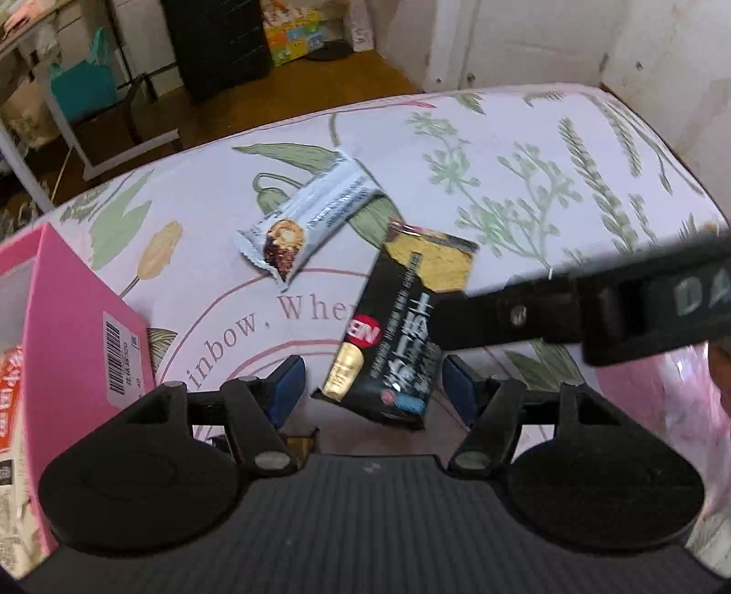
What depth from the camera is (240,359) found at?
0.586ft

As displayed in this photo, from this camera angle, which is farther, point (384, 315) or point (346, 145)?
point (346, 145)

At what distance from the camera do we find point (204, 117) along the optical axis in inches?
40.38

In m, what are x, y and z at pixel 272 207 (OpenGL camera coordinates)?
(-0.068, 0.053, -0.232)

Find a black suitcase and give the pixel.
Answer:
(214, 41)

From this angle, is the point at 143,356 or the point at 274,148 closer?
the point at 143,356

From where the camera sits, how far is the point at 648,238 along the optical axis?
0.737ft

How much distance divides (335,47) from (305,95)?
0.45 meters

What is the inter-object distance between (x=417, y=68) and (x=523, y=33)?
1.471ft

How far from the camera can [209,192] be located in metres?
0.24

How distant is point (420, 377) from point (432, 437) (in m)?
0.03

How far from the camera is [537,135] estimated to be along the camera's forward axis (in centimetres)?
28.7

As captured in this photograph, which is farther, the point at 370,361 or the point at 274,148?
the point at 274,148

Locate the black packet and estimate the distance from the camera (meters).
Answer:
(397, 329), 0.174 meters

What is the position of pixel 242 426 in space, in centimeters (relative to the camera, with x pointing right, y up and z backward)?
(-3.1, -3.6, -7.4)

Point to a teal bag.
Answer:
(82,87)

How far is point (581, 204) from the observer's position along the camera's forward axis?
0.788 feet

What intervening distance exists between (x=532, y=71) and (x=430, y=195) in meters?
1.33

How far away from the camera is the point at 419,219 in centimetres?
22.6

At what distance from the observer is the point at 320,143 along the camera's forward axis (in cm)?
27.5

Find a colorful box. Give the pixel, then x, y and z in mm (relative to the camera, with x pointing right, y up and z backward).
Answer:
(292, 36), at (-326, 1044, -1153)
